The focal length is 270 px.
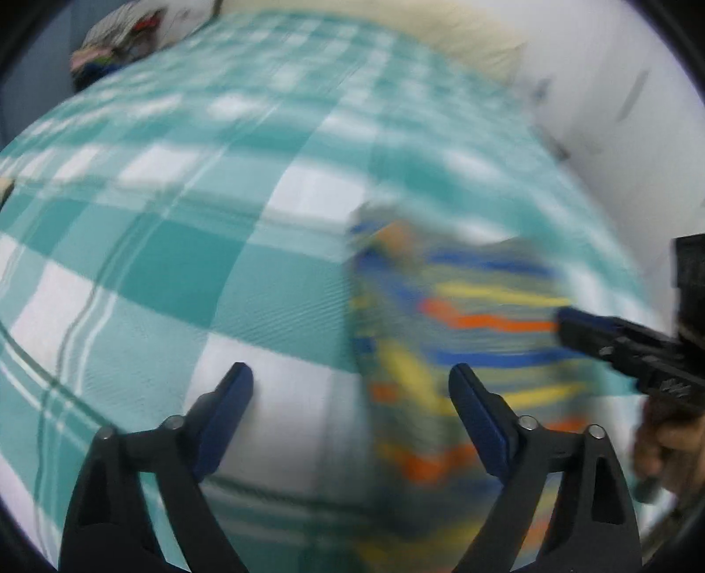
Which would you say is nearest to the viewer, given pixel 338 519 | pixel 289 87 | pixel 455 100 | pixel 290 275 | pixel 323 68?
pixel 338 519

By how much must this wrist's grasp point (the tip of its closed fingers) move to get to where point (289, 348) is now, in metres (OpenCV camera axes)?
(-0.029, -0.006, 0.000)

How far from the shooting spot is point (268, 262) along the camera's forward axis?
154 mm

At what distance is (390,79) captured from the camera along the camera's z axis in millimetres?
619

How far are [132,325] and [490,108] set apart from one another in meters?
1.149

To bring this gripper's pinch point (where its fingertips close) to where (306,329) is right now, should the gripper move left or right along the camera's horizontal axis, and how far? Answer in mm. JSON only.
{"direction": "left", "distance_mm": 22}

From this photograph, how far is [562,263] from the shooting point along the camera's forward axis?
24.1cm

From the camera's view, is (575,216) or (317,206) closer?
(317,206)

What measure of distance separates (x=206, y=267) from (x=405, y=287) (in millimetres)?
120

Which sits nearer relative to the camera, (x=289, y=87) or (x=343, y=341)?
(x=343, y=341)

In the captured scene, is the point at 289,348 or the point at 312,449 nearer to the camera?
the point at 312,449

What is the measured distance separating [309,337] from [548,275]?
9.46 inches

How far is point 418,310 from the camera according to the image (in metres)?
0.159

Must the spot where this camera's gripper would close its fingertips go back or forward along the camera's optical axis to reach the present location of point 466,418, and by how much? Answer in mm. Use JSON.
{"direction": "back", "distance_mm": 40}

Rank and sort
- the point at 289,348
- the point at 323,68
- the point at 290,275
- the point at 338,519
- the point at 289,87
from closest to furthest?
the point at 338,519 → the point at 289,348 → the point at 290,275 → the point at 289,87 → the point at 323,68

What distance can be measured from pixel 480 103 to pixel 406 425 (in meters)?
1.083

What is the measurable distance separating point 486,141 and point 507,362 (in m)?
0.456

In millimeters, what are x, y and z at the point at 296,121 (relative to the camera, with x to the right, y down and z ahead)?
(-62, -200, 271)

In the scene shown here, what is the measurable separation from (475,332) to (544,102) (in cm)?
194.0

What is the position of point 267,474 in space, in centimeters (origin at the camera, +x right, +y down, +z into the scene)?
(-3.6, 8.0, 9.5)

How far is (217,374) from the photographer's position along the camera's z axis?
11.4 centimetres

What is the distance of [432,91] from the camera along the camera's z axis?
0.650 m

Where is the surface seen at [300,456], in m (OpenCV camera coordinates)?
(-0.022, 0.074, 0.104)

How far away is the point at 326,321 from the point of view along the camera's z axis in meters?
0.143

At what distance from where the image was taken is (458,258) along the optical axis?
0.195 metres

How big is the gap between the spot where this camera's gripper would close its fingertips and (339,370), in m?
0.007

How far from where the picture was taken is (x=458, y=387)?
10.2cm
